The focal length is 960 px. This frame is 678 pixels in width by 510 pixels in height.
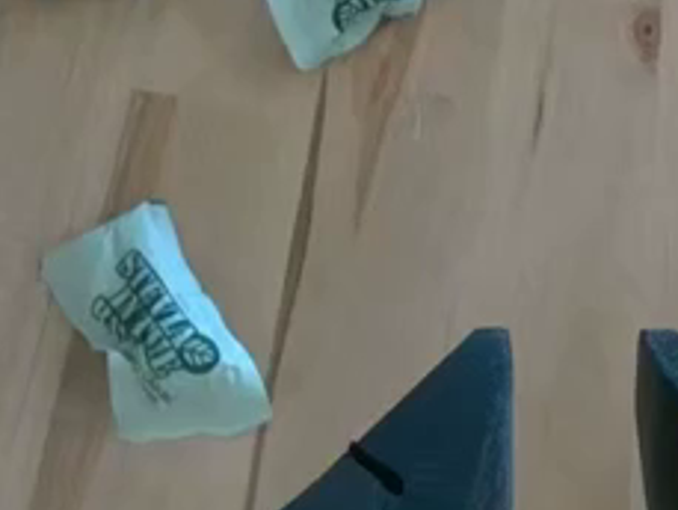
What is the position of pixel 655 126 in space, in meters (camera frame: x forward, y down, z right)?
(0.242, -0.034, 0.083)

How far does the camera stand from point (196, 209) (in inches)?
9.08

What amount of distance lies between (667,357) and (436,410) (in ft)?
0.093

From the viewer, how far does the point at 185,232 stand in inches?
9.01

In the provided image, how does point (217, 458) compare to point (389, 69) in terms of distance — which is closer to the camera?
point (217, 458)

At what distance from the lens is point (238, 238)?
22.9 centimetres

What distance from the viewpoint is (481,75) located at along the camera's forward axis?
243 mm

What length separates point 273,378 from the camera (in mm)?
221

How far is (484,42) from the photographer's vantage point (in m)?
0.246

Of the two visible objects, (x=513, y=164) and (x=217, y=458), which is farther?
(x=513, y=164)

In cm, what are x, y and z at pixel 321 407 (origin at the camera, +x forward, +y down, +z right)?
(22.0, 3.4, -0.3)

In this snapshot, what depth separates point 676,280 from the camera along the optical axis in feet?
0.760

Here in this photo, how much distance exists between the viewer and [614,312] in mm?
229

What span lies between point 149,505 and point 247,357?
0.037 metres

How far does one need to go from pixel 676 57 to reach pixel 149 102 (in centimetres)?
13.6

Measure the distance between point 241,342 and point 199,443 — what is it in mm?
23

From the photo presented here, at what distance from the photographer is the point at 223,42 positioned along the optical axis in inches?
9.51

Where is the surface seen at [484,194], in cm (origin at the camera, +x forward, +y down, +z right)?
(23.5, -1.5, 3.6)

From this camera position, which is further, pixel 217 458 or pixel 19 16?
pixel 19 16

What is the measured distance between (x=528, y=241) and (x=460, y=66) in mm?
49

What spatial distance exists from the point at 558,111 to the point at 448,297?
0.058 meters
